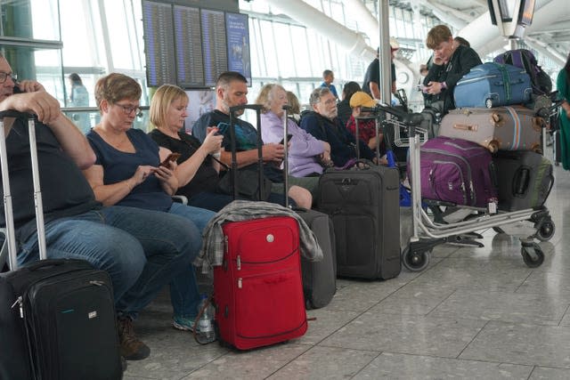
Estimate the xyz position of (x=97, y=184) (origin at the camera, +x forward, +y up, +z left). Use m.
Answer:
(2.87, 0.02, 0.74)

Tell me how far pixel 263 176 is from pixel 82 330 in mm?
1395

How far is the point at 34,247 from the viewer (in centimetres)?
247

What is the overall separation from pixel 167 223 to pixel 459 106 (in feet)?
8.64

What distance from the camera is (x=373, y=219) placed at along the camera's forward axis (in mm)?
3893

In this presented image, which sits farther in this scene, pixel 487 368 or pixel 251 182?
pixel 251 182

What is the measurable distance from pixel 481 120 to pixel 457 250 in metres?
0.89

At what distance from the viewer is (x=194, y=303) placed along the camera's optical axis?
3129mm

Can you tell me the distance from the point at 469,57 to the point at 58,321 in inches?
160

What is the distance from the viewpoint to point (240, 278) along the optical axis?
275 centimetres

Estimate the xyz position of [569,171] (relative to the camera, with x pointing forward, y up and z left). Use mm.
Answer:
(8906, 229, -3489)

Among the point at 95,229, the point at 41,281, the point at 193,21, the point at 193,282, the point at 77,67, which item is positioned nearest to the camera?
the point at 41,281

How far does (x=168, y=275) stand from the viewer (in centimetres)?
287

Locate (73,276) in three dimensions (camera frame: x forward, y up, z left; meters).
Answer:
(2.20, -0.26, 0.64)

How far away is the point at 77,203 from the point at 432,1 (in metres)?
24.3

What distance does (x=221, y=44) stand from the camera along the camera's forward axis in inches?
212

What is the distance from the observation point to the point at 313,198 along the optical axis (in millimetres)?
4223

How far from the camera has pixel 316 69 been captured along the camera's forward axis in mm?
22016

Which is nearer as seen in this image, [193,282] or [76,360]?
[76,360]

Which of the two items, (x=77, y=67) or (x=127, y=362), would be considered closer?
(x=127, y=362)

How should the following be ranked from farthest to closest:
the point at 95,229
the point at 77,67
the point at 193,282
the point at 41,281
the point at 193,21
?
the point at 77,67
the point at 193,21
the point at 193,282
the point at 95,229
the point at 41,281

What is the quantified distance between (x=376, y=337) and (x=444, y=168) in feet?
5.67

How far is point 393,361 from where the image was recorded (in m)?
2.64
